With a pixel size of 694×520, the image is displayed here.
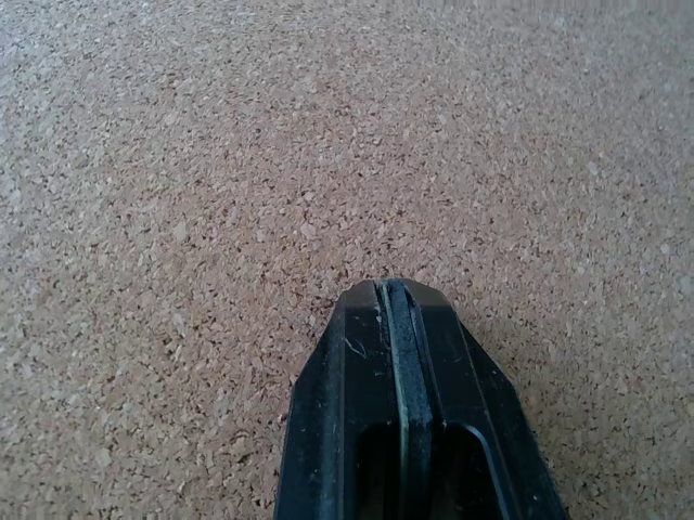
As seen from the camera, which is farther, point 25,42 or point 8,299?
point 25,42

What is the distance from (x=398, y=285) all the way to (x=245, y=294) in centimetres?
3.8

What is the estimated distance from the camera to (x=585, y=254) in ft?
0.382

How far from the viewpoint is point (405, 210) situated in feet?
0.387

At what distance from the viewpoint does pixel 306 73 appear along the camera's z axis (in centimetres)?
13.7

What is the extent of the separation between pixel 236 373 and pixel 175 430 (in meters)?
0.017

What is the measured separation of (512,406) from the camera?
0.204ft

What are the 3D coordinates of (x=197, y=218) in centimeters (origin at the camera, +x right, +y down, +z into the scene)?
(-3.9, -1.2, 11.3)

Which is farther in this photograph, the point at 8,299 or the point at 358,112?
the point at 358,112

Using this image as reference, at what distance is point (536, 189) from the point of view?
124 millimetres

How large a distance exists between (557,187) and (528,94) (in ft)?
0.121

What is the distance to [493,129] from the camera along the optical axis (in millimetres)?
133

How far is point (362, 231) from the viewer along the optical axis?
11.4cm

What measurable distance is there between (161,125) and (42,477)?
0.093 meters

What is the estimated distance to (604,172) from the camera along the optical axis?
12.9 centimetres

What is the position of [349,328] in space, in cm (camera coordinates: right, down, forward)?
(0.0, 1.2, 8.0)

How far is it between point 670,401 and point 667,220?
0.053 meters

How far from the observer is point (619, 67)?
14.9 centimetres

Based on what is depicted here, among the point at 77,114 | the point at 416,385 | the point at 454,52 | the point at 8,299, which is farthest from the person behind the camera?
the point at 454,52

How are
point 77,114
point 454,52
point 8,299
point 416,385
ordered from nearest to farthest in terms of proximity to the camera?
point 416,385 < point 8,299 < point 77,114 < point 454,52

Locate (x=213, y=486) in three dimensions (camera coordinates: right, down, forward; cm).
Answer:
(-2.7, 4.6, 8.7)

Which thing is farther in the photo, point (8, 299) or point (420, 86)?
point (420, 86)

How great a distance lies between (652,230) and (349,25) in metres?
0.117
